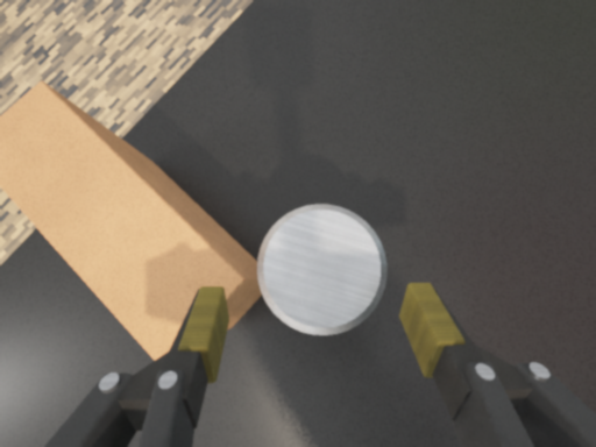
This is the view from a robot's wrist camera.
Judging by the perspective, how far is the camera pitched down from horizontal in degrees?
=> 79 degrees
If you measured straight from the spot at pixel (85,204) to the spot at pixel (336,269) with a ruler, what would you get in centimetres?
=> 13.8 centimeters
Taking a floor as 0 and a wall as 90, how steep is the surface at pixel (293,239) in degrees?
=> 0 degrees
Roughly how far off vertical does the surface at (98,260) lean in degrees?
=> 90 degrees
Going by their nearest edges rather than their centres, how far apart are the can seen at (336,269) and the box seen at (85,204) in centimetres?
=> 0.5 centimeters
